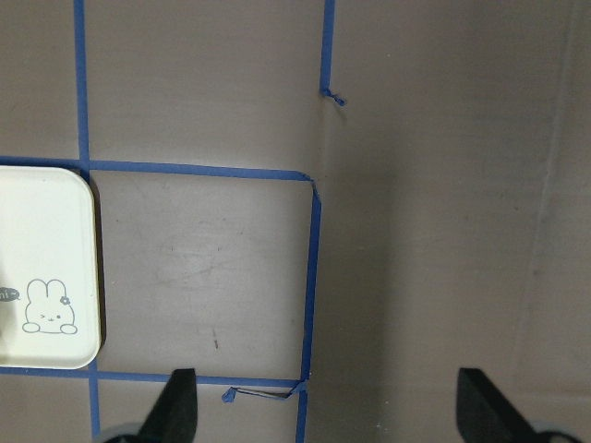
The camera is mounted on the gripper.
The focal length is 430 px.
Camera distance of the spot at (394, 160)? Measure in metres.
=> 0.441 metres.
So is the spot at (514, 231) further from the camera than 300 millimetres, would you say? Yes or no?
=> Yes.
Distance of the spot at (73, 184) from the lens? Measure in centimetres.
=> 43.8 centimetres.
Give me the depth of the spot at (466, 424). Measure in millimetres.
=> 137 millimetres.
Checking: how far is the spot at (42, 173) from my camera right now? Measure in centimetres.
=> 43.6 centimetres.
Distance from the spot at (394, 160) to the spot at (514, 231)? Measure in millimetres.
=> 152 millimetres.
